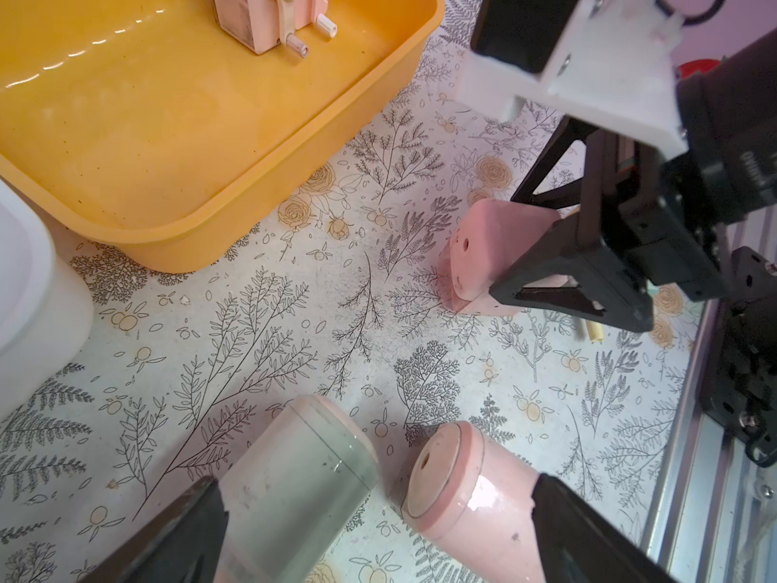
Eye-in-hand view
### Does the white storage box at 11,308 appear somewhere other than left of the photo's centre?
(A) no
(B) yes
A

### In a horizontally flipped print of this photo, which half, left or right, should you tell a friend to check for the part of the white storage box at 11,308?
(A) left
(B) right
B

